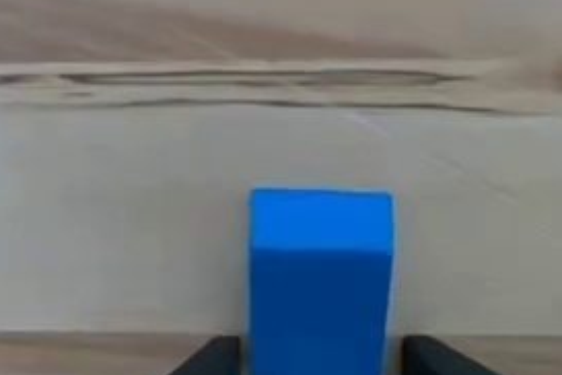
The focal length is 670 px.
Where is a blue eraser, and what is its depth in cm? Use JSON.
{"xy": [315, 330], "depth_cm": 9.8}
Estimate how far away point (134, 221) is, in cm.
10.1
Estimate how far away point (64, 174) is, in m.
0.10
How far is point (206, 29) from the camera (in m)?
0.09
